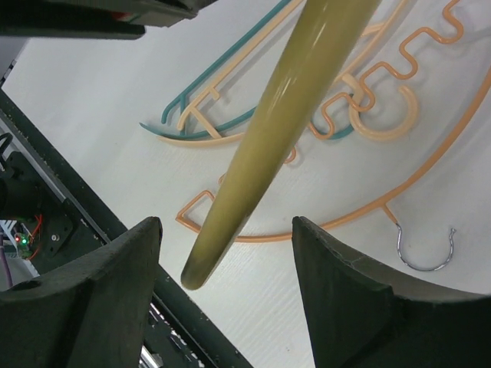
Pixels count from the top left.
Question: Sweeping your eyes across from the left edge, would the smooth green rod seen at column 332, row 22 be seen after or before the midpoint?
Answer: after

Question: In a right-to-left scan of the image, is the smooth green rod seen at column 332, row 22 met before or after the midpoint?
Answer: before

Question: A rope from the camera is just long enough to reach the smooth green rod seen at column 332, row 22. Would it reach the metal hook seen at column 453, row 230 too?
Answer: no

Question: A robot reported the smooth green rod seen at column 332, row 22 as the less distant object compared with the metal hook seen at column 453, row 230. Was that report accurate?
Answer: yes

